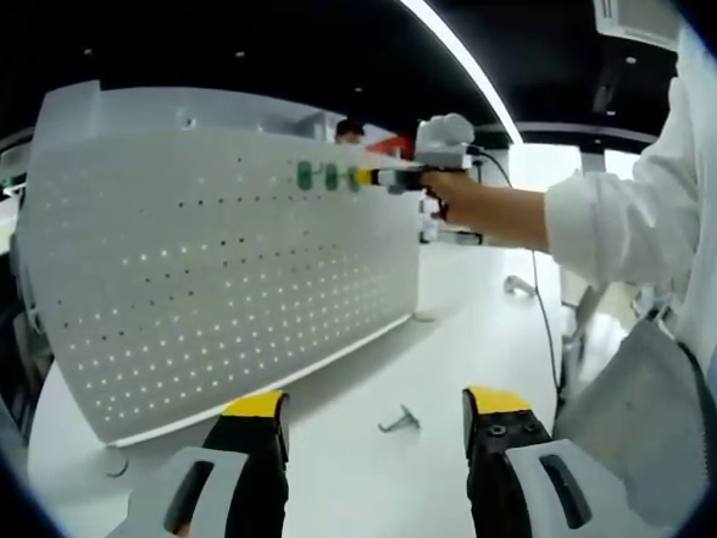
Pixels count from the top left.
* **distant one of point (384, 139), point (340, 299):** Point (384, 139).
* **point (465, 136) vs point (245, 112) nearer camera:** Point (465, 136).
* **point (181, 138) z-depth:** 8.6 in.
